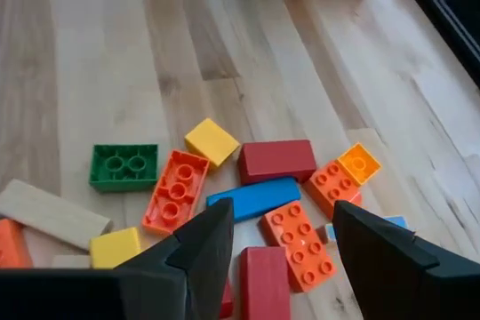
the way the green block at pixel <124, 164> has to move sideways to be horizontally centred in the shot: right.
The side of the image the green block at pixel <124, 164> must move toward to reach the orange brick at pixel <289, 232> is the right.
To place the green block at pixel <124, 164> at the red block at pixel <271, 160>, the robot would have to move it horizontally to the right in the image.
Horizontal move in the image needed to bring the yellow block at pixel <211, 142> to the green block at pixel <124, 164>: left.
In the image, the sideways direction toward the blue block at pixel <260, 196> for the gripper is left.
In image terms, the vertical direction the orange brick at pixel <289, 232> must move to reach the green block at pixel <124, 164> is up.
